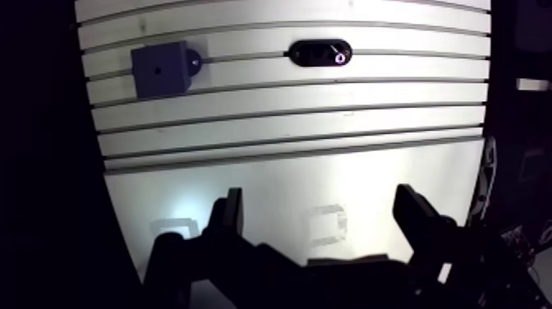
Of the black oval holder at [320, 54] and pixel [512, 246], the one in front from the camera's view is the black oval holder at [320, 54].
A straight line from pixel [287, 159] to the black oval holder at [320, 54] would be 19.1 centimeters long.
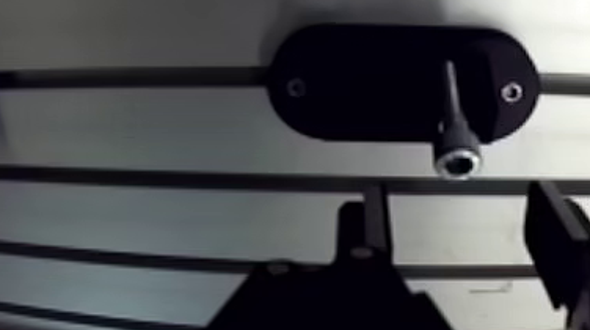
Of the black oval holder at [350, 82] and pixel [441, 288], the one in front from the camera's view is the black oval holder at [350, 82].
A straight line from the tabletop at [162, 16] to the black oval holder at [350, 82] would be 7.9 centimeters long.
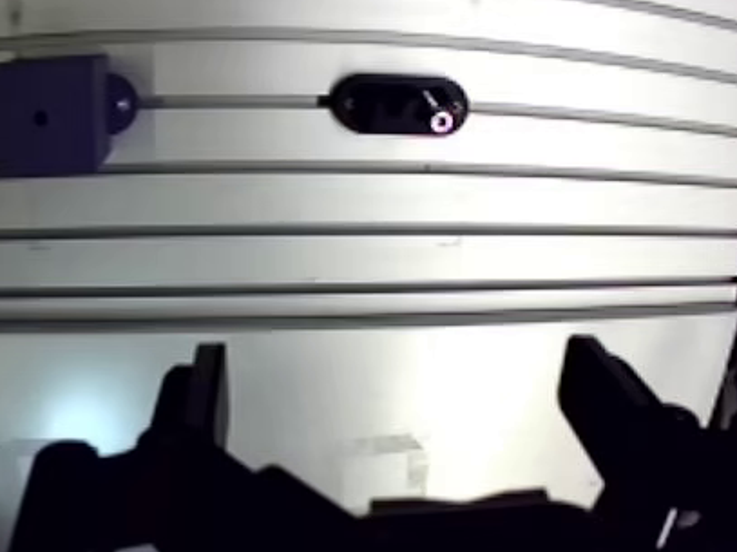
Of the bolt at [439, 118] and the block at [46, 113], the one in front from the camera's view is the block.
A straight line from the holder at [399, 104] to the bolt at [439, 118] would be 3.2 centimeters long.
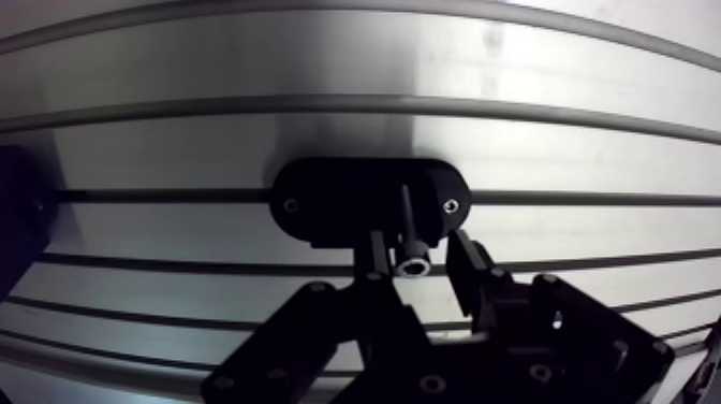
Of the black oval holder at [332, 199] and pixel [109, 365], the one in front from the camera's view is the black oval holder at [332, 199].
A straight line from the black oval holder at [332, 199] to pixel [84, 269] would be 18.7 centimeters long.
